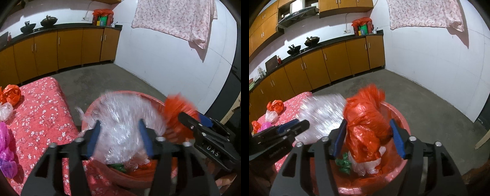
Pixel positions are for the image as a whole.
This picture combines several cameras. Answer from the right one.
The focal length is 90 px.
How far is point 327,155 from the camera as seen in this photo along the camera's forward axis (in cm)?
5.4

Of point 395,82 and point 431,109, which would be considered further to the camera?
point 395,82

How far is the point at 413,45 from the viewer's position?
992mm

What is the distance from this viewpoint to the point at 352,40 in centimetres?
129.5

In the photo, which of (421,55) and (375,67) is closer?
(421,55)

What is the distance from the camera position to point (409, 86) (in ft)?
3.977

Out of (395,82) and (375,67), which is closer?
(395,82)

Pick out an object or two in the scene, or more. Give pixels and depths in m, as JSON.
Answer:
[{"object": "orange bag", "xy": [366, 120], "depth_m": 0.092}, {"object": "basin", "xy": [401, 119], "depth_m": 0.201}]

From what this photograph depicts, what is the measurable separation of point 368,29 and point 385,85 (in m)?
1.285

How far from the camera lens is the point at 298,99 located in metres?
0.345

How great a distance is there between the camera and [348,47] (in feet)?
4.398

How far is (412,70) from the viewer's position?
1.215 metres

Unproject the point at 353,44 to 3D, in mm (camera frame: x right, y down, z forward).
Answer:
(-259, -894, 1349)

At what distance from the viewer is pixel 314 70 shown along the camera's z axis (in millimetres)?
1281

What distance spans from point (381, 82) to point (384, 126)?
1.322 metres

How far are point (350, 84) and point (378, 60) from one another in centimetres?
74.0

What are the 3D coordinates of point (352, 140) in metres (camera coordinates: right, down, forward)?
(-0.018, 0.045, 0.091)

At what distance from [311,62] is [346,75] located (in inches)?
26.36
